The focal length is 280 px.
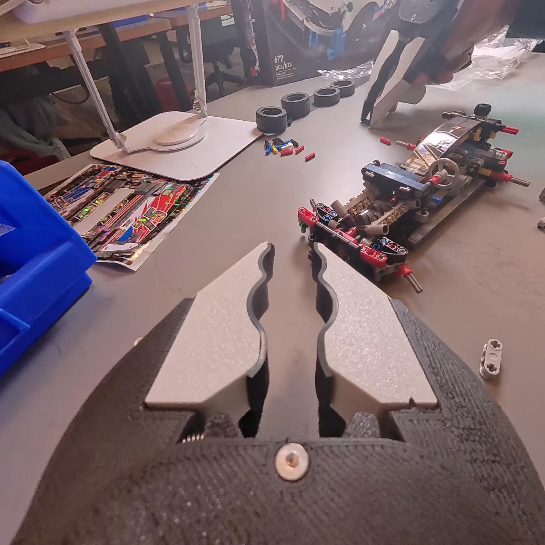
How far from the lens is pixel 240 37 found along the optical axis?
51.1 centimetres

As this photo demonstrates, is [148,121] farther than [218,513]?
Yes

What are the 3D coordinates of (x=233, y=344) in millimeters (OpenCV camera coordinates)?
(-10, 20, 79)

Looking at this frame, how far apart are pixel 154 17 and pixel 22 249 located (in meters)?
1.661

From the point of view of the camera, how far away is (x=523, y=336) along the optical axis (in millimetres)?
162

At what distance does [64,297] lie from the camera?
223 mm

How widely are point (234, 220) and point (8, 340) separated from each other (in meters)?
0.183

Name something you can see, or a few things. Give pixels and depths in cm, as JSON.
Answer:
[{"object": "sticker sheet", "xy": [124, 206], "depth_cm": 32.5}, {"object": "part-built lego car chassis", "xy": [410, 206], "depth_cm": 20.3}]

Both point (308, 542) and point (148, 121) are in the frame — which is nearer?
point (308, 542)

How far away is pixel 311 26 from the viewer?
48.5cm

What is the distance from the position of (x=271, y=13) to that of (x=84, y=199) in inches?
16.63

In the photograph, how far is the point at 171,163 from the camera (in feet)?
1.211

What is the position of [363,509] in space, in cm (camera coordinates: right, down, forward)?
(1.5, 3.8, 4.4)

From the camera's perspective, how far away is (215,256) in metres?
0.250

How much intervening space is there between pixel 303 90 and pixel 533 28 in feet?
1.053

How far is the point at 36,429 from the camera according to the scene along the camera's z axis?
0.176 m

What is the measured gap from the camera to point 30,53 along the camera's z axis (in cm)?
108.1

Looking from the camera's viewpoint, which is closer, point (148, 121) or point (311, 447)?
point (311, 447)
